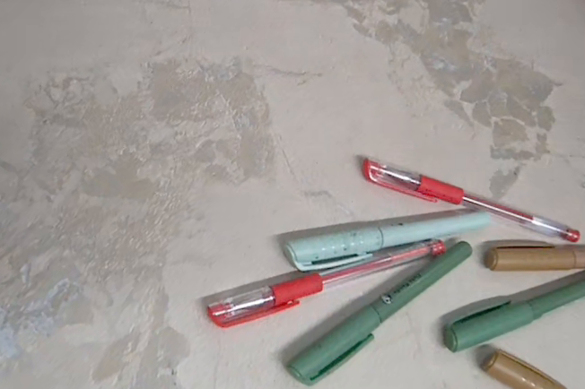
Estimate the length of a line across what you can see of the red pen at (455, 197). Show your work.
Actual size ≈ 15.2 cm
Edge pixels: (363, 168), (579, 237)
Apparent size = sqrt((579 - 363)^2 + (237 - 168)^2) = 227 px
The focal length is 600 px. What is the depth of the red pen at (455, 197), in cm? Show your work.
Distance = focal length * actual size / apparent size = 600 * 15.2 / 227 = 40.2 cm
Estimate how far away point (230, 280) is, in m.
0.330
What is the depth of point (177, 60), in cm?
37.7
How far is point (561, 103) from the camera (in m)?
0.441
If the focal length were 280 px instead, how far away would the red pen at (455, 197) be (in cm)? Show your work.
Distance = focal length * actual size / apparent size = 280 * 15.2 / 227 = 18.7 cm
